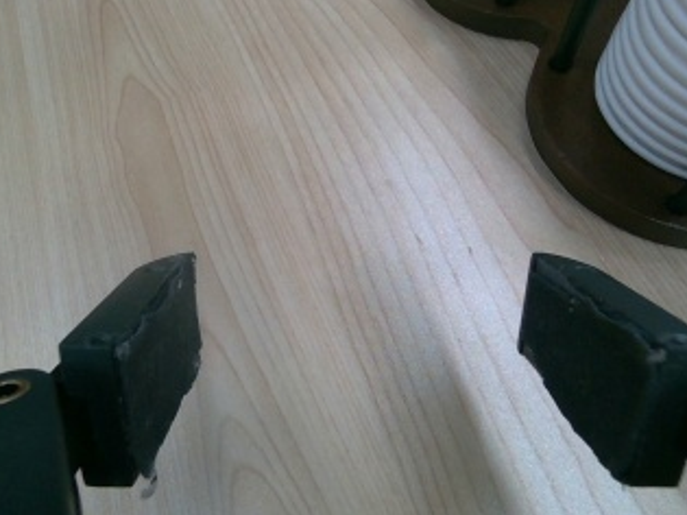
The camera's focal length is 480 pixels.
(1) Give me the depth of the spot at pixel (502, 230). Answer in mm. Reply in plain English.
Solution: It's roughly 164 mm from the lens.
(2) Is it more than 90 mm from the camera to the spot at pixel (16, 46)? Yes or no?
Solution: Yes.
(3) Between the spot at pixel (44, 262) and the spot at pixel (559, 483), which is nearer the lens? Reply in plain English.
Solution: The nearer one is the spot at pixel (559, 483).
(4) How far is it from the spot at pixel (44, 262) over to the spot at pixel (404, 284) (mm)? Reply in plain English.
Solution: roughly 137 mm
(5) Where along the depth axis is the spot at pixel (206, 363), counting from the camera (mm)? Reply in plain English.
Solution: Depth: 155 mm.
